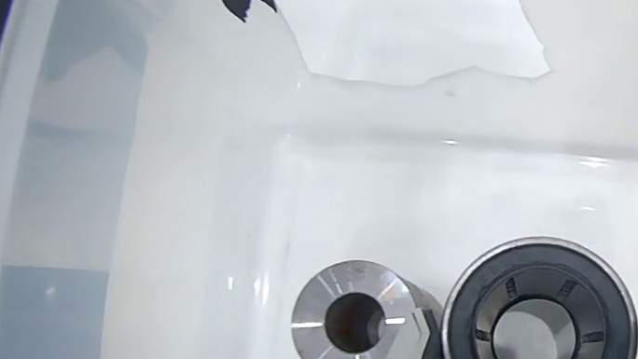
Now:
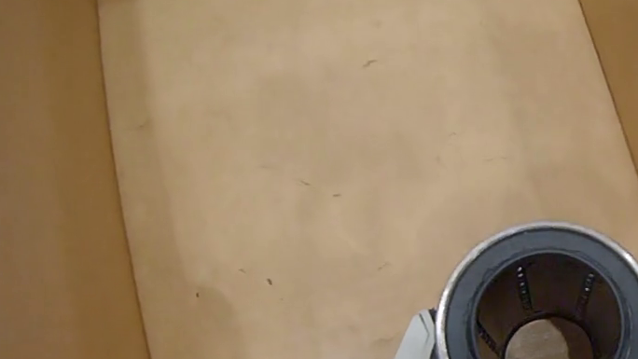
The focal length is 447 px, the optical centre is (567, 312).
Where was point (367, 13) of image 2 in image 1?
out of view
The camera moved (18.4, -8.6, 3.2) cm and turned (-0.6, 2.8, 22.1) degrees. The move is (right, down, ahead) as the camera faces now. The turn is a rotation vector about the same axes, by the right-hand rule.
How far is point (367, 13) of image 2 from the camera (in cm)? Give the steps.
In image 1: out of view, so can't triangulate
Estimated depth ≈ 18.1 cm
